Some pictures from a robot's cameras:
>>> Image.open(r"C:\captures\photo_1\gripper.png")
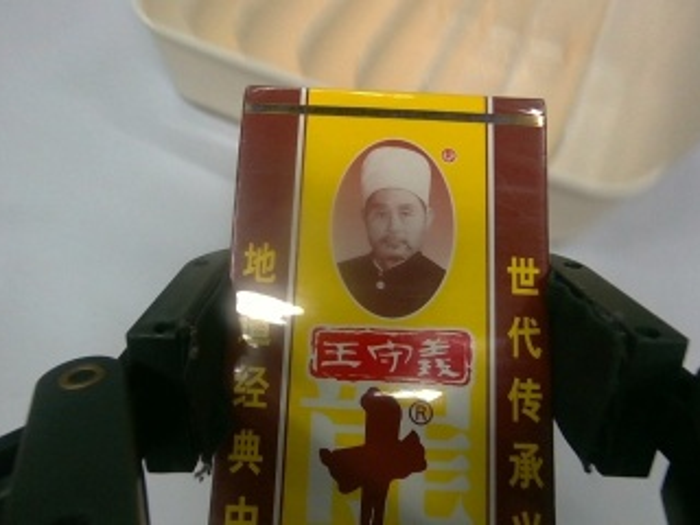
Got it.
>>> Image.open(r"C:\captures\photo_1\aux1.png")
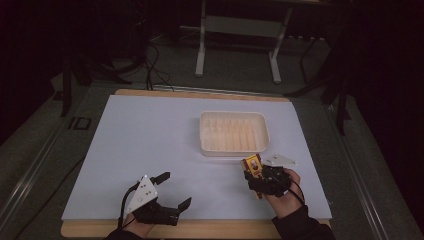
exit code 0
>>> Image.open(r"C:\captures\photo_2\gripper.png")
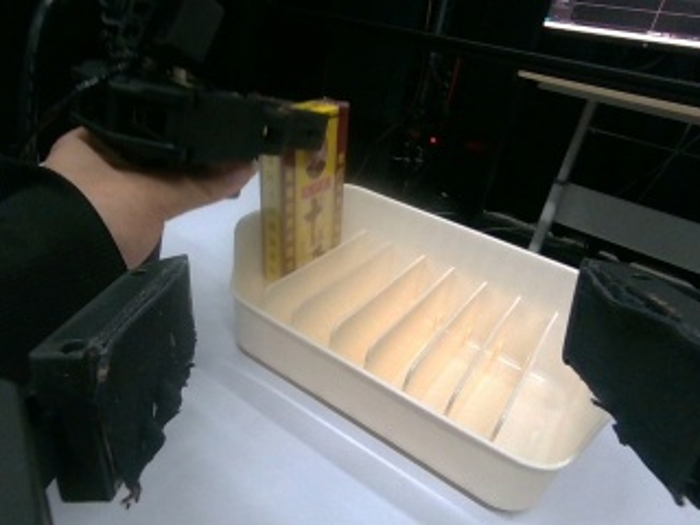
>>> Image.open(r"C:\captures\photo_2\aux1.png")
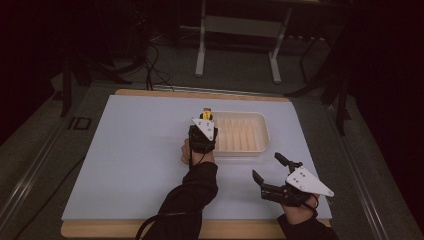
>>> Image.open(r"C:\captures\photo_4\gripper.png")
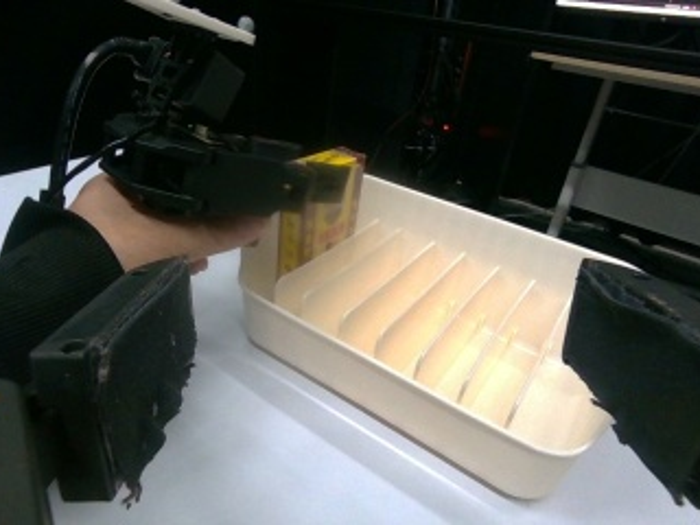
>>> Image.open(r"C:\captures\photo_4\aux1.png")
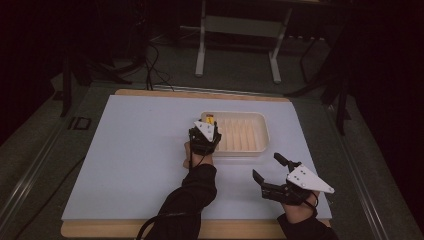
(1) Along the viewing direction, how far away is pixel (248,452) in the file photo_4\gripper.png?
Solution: 26.1 cm.
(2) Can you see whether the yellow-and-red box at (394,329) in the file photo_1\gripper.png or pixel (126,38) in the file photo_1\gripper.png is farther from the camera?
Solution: pixel (126,38) in the file photo_1\gripper.png
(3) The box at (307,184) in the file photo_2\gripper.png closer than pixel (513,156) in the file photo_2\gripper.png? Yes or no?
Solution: yes
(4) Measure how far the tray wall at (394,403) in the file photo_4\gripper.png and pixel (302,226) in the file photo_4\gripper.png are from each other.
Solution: It's about 12.2 cm.
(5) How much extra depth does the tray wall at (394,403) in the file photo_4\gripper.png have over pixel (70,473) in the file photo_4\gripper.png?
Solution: I'd say 20.4 cm.
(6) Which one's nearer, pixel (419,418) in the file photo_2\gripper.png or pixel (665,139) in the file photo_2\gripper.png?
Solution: Pixel (419,418) in the file photo_2\gripper.png is closer.
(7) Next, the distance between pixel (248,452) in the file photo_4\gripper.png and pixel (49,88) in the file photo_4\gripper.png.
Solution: The distance is about 91.9 cm.
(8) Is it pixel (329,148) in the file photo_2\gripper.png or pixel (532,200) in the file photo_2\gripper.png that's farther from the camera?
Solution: It would be pixel (532,200) in the file photo_2\gripper.png.
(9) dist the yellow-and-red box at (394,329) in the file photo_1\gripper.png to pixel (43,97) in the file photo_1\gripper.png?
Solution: About 25.9 cm, straight-line.
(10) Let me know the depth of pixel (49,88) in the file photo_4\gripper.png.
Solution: Roughly 88.0 cm.
